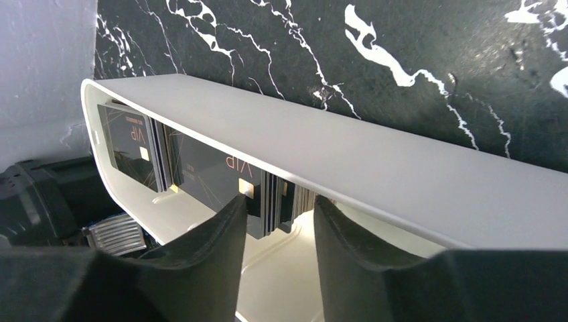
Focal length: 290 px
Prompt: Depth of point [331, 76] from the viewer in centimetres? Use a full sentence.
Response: Along the camera's viewing axis, point [331, 76] is 16.6 centimeters out.

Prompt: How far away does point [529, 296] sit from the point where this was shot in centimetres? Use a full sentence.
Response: Measured from the camera, point [529, 296] is 3.0 centimeters away.

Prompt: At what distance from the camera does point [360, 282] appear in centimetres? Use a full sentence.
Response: In camera coordinates, point [360, 282] has a depth of 6.6 centimeters.

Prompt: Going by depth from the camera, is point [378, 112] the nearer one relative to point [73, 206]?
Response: Yep.

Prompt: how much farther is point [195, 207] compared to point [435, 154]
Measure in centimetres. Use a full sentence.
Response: The difference in camera distance, point [195, 207] minus point [435, 154], is 12.0 centimeters.

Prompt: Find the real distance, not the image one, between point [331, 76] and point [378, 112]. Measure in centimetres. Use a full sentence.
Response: distance from point [331, 76] to point [378, 112] is roughly 3.5 centimeters

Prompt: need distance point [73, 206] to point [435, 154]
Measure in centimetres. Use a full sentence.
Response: From point [73, 206] to point [435, 154] it is 46.2 centimeters.

